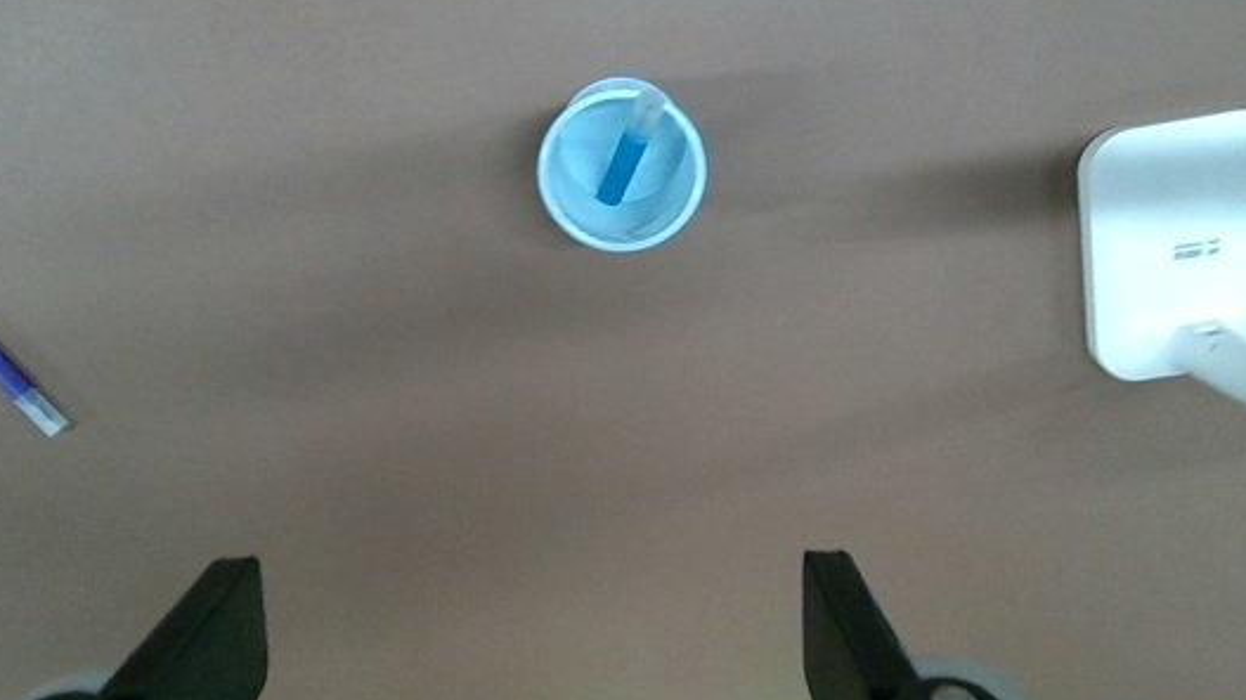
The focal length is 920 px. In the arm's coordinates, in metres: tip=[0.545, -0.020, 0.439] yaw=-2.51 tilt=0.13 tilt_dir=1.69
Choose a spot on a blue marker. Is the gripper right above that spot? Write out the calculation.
Blue marker: at (623, 154)
Going straight down, the gripper lands at: (613, 175)
Gap right in the image ≈ 0.006 m
Gap up in the image ≈ 0.014 m
Image right, in the arm's axes = (cos(yaw), sin(yaw)) = (cos(-2.51), sin(-2.51)) = (-0.807, -0.590)
Image up, in the arm's axes = (-sin(yaw), cos(yaw)) = (0.590, -0.807)
Move = gap right × image right + gap up × image up = 0.006 × (-0.807, -0.590) + 0.014 × (0.590, -0.807) = (0.003, -0.015) m
Target = tip + move = (0.545, -0.020) + (0.003, -0.015) = (0.548, -0.035) m
Length of the move = √(0.003² + (-0.015)²) = 0.015 m
Lined up (within 0.02 m)? 0.015 < 0.02, so yes
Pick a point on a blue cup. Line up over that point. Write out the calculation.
Blue cup: at (665, 206)
Going straight down, the gripper lands at: (613, 175)
Gap right in the image ≈ 0.031 m
Gap up in the image ≈ -0.013 m
Image right, in the arm's axes = (cos(yaw), sin(yaw)) = (cos(-2.51), sin(-2.51)) = (-0.807, -0.590)
Image up, in the arm's axes = (-sin(yaw), cos(yaw)) = (0.590, -0.807)
Move = gap right × image right + gap up × image up = 0.031 × (-0.807, -0.590) + (-0.013) × (0.590, -0.807) = (-0.033, -0.008) m
Target = tip + move = (0.545, -0.020) + (-0.033, -0.008) = (0.512, -0.028) m
Length of the move = √((-0.033)² + (-0.008)²) = 0.034 m
Lined up to begin with (within 0.02 m)? 0.034 ≥ 0.02, so no
